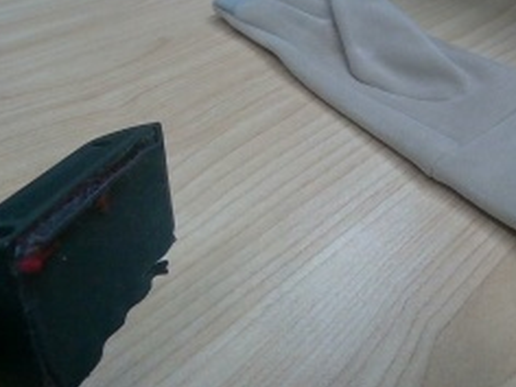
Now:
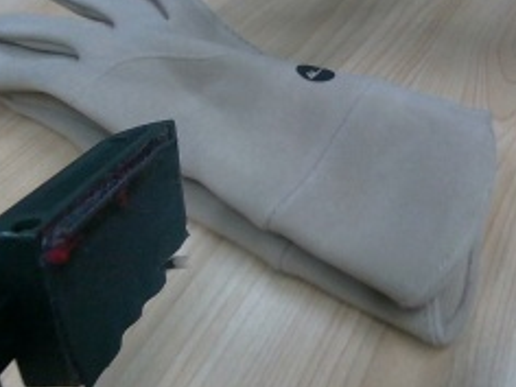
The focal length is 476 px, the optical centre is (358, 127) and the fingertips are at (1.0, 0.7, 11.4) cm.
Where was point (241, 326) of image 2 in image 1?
[392, 208]
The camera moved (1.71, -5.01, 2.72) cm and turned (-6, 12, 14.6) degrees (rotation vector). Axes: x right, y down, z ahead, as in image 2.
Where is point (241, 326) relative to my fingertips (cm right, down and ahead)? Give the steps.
In image 1: (392, 208)
Lens distortion: small
Corrected for the turn = (392, 208) rotated by (6, -12, -14.6) degrees = (306, 160)
Parallax in y = 160 - 326 = -166 px
Pixels from centre = 160 - 127 = 33 px
Depth = (focal length · move down - pixels from centre · move ahead) / parallax = (476 · (-5.01) - 33 · 2.72) / (-166) = (-2384.76 - 89.76) / (-166) = -2474.52 / (-166) = 14.9 cm
Right of the camera = (x - centre x) · depth / focal length = (241 - 358) · 14.9 / 476 = -3.7 cm
Down from the camera = (y - centre y) · depth / focal length = (326 - 127) · 14.9 / 476 = 6.2 cm
From the fingertips = (right, down, depth) - fingertips = (-3.7, 6.2, 14.9) - (1.0, 0.7, 11.4) = (-4.7, 5.5, 3.5) cm
Would the fingertips close on that exact spot? no
